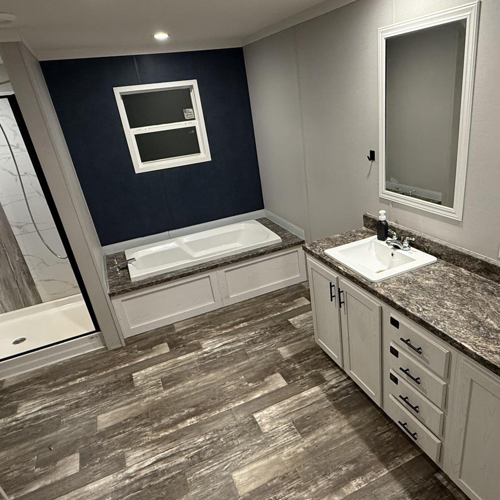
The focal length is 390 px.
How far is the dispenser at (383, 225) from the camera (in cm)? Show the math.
Edges: (382, 209), (382, 241)
Physical size ≈ 20.6 cm
Size in pixels = 241 − 209 = 32 px
Distance = focal length × physical size ÷ size in pixels = 390 × 20.6 ÷ 32 = 251.1 cm
